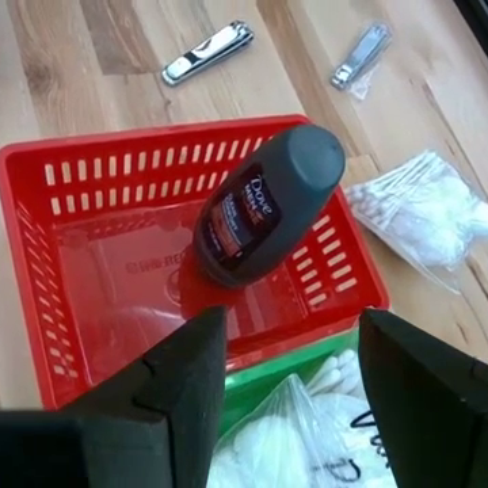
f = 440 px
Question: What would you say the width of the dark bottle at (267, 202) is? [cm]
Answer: The dark bottle at (267, 202): about 3.9 cm.

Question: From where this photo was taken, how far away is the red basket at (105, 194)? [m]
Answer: The camera is 0.225 m from the red basket at (105, 194).

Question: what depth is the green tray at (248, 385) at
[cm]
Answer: Looks like 17.6 cm.

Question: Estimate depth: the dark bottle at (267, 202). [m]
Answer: About 0.170 m from the camera.

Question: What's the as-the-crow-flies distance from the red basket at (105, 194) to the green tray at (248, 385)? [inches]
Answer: Looks like 4.7 in.

